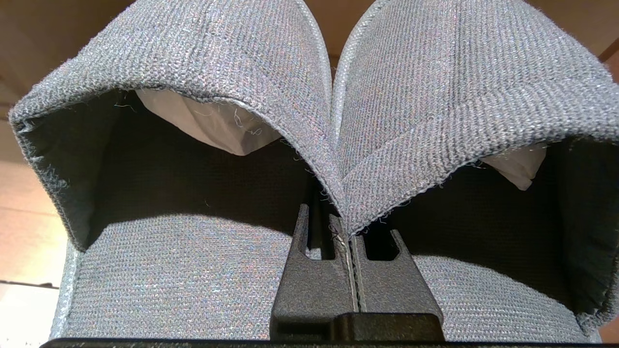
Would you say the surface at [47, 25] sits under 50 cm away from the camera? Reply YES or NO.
NO.
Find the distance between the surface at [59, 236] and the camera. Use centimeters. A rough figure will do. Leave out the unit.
70
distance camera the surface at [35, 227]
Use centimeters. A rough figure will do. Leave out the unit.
71
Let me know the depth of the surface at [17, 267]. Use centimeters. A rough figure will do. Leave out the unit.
66
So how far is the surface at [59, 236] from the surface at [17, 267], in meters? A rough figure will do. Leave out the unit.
0.09
